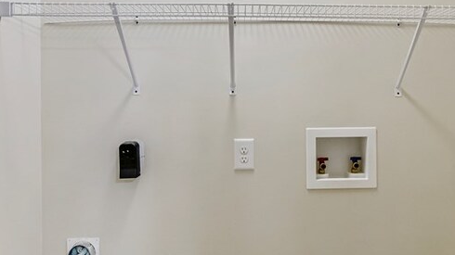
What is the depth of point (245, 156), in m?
1.668
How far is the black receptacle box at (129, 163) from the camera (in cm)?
157.8
